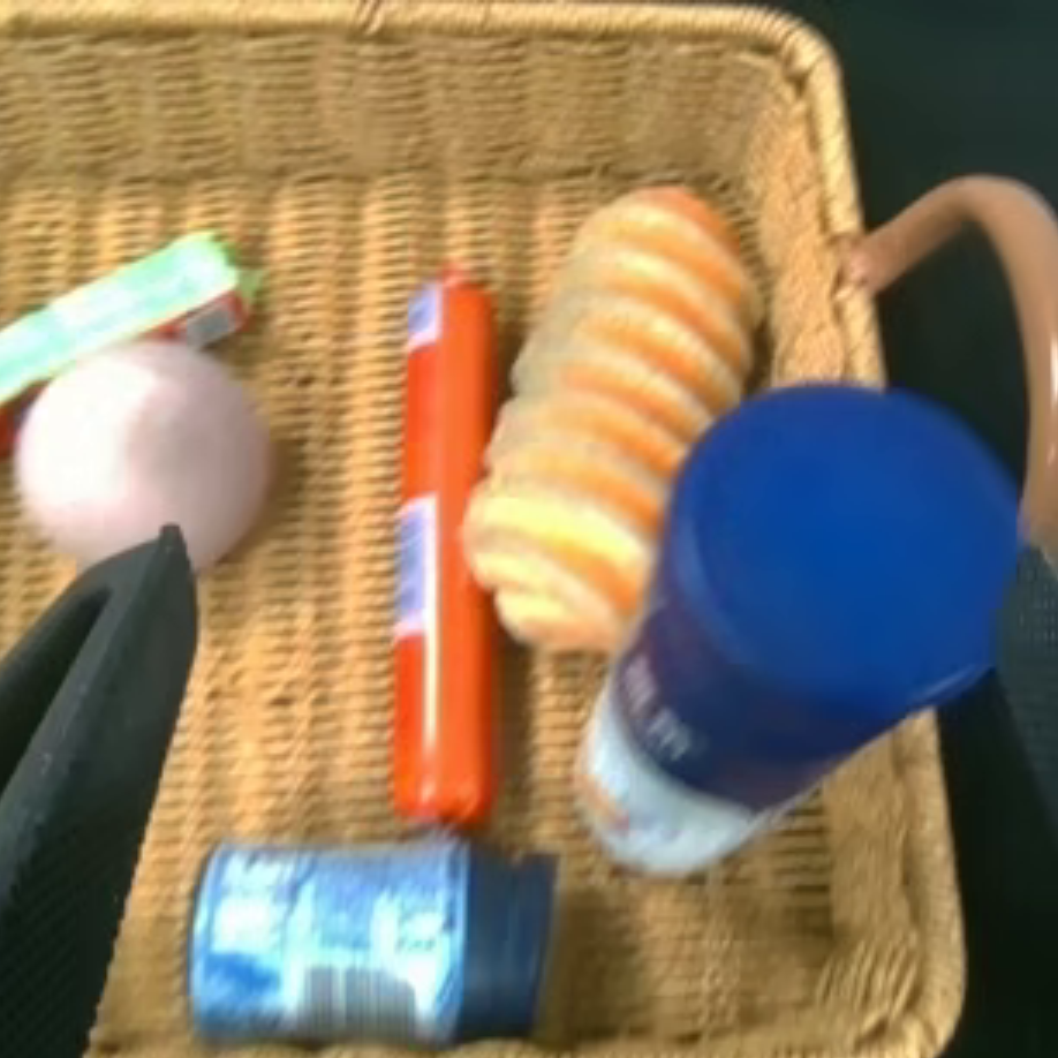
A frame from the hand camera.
[request] Measured side to side, is the small can near (361, 945) larger than 8 centimeters? Yes or no?
[reply] no
[request] Between the small can near (361, 945) and the bottle near (838, 554), which is at greater depth? Reply in plain English.
[reply] The farther one is the small can.
[request] Calculate the distance from the bottle near (838, 554) to the small can near (361, 945). Use cm. Reply in plain English.
[reply] Around 15.2 centimeters, point to point.
